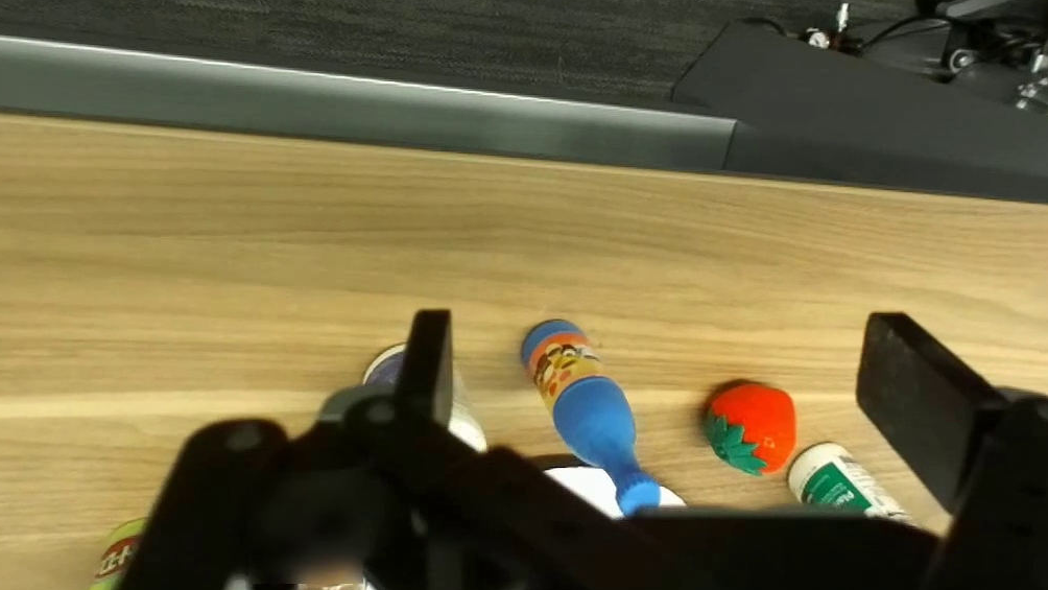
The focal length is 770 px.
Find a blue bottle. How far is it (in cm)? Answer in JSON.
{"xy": [588, 406], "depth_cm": 31.4}
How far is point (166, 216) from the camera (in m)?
0.303
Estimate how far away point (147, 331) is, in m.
0.320
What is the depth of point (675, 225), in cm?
36.9
